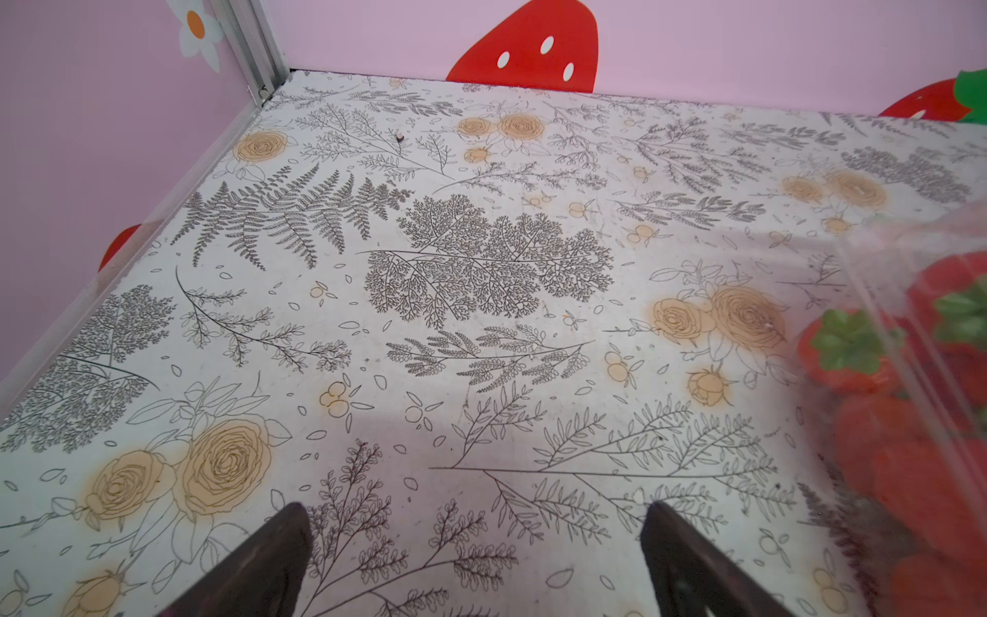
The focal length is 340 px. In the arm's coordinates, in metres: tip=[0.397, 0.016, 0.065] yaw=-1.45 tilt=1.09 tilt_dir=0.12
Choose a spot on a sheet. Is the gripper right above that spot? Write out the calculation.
Sheet: pixel (460, 318)
Where the gripper would land: (482, 535)
Gap right in the picture ≈ -0.012 m
Gap up in the picture ≈ 0.094 m
Picture right, in the arm's axes = (cos(yaw), sin(yaw)) = (cos(-1.45), sin(-1.45)) = (0.121, -0.993)
Picture up, in the arm's axes = (-sin(yaw), cos(yaw)) = (0.993, 0.121)
Move = gap right * picture right + gap up * picture up = -0.012 * (0.121, -0.993) + 0.094 * (0.993, 0.121) = (0.092, 0.023) m
New position = tip + move = (0.397, 0.016) + (0.092, 0.023) = (0.489, 0.039) m
Distance to move = sqrt(0.092^2 + 0.023^2) = 0.095 m
Lined up (within 0.02 m)? 0.095 >= 0.02, so no
